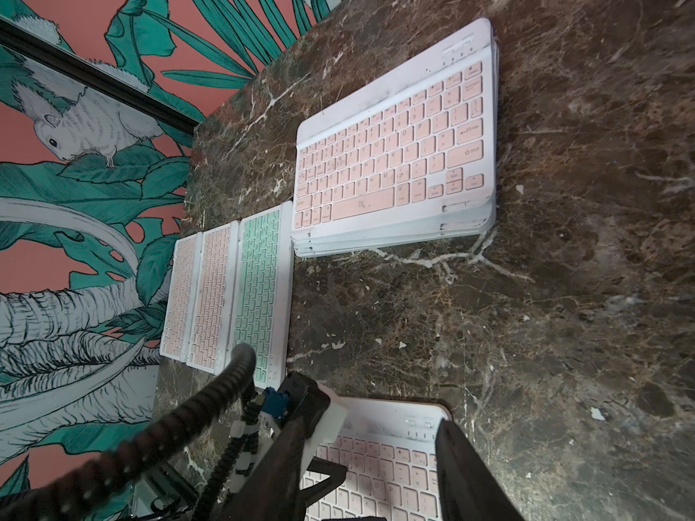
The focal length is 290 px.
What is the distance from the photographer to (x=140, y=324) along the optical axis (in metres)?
0.70

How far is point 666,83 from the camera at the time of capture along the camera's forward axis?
0.584 feet

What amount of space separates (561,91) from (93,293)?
0.83 metres

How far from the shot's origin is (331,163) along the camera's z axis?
0.34 meters

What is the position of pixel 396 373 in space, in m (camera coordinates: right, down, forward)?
(0.048, 0.101, 0.274)

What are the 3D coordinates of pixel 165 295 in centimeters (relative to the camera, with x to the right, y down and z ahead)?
(-43.9, 8.0, 74.1)

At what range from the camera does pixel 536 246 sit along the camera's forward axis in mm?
213

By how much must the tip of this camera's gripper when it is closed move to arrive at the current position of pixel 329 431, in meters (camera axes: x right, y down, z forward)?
(-0.019, 0.064, 0.118)

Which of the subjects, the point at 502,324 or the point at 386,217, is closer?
the point at 502,324

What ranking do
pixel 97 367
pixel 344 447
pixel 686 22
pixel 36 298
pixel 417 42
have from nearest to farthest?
pixel 686 22, pixel 344 447, pixel 417 42, pixel 36 298, pixel 97 367

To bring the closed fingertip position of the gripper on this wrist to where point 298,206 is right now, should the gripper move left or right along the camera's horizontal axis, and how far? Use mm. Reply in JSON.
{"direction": "left", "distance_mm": 67}

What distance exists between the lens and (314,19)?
19.92 inches

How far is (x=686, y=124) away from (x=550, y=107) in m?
0.08

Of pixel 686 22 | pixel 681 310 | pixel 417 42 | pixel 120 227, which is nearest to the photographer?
pixel 681 310

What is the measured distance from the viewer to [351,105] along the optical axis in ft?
1.08

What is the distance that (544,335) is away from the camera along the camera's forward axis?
0.20 metres

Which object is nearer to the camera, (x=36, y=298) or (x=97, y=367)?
(x=36, y=298)

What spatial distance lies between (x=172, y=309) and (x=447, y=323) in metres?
0.62

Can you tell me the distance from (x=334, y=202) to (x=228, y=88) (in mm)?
524

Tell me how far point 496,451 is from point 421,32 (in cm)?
38.9

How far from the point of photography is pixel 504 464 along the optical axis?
0.20m

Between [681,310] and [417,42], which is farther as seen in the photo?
[417,42]

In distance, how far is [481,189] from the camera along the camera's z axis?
217 millimetres

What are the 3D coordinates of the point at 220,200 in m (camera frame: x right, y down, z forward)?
(-0.249, -0.110, 0.602)

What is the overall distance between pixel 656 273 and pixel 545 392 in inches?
3.85

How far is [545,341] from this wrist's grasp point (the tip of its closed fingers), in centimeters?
17.1

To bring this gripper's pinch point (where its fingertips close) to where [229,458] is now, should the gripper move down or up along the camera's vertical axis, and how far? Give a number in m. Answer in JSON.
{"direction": "down", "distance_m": 0.062}
